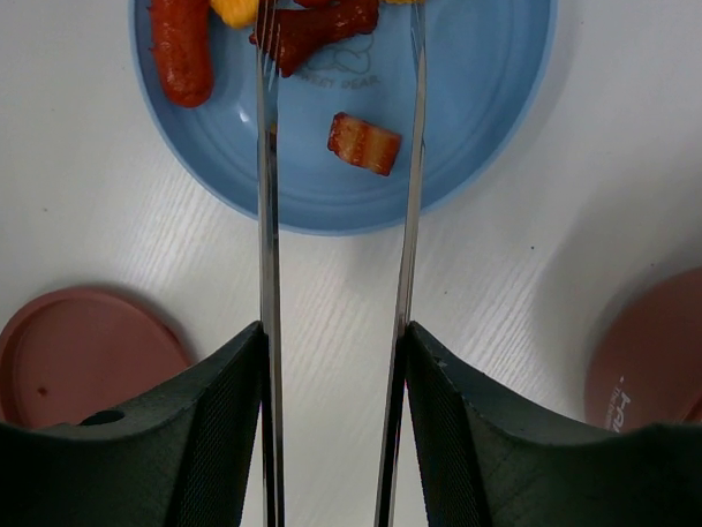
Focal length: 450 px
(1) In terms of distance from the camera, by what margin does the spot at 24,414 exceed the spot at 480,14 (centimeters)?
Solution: The depth offset of the spot at 24,414 relative to the spot at 480,14 is 8 centimetres.
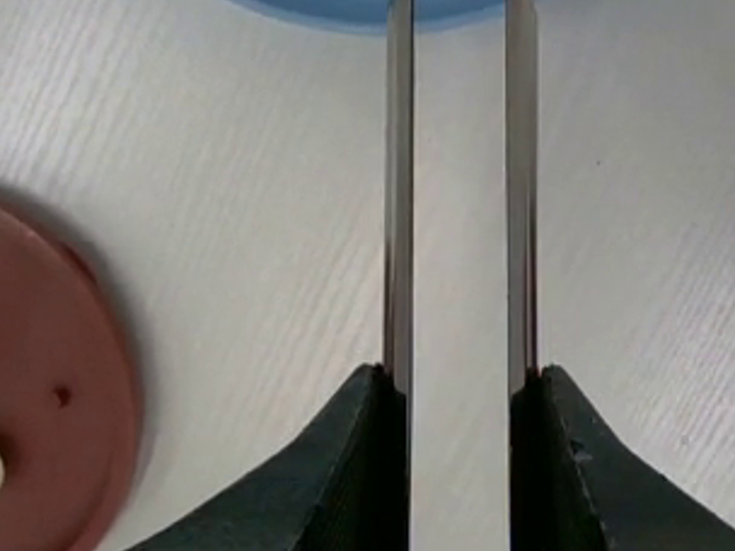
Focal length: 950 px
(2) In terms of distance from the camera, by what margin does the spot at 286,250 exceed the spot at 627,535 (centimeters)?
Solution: The depth offset of the spot at 286,250 relative to the spot at 627,535 is 22 centimetres.
